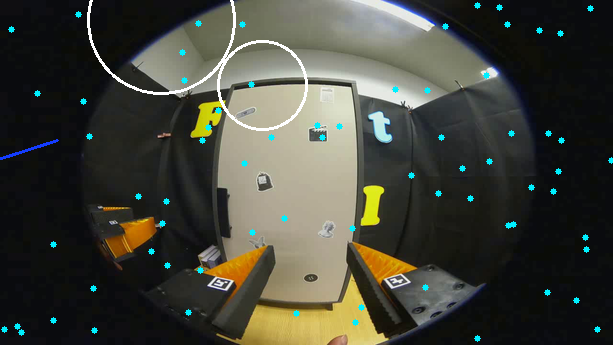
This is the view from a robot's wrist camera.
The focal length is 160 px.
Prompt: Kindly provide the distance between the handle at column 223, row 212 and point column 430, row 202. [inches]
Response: Somewhere around 39.7 inches.

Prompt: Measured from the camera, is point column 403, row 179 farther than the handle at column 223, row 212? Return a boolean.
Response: true

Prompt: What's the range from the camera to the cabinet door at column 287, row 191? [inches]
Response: Looks like 14.9 inches.

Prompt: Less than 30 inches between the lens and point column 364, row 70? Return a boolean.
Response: false

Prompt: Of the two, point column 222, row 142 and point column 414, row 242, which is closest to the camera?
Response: I'd say point column 222, row 142.

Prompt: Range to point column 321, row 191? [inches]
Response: Approximately 15.1 inches.

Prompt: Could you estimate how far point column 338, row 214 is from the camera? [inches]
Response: That's 14.9 inches.

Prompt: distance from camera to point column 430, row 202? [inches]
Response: 27.4 inches, roughly.

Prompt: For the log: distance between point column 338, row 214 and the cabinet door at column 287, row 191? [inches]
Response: It comes to 5.7 inches.

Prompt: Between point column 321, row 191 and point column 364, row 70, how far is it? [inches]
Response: Best guess: 61.5 inches.

